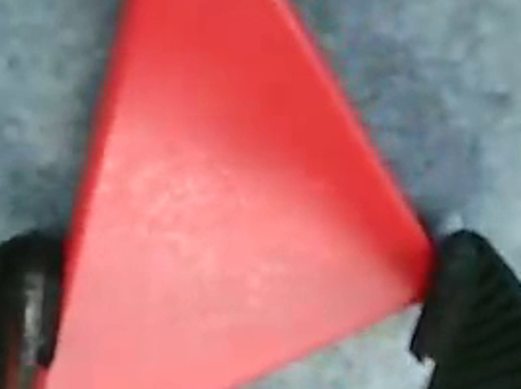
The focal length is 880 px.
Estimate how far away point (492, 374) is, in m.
0.09
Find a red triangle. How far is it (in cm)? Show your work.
Pixel: (247, 231)
Endpoints: (92, 147), (419, 223)
Apparent size = √((419 − 92)² + (223 − 147)²) = 336 px
Physical size ≈ 4.1 cm
Depth = focal length × physical size ÷ apparent size = 880 × 4.1 ÷ 336 = 10.7 cm
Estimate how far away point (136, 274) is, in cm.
10.8
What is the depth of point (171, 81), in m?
0.10
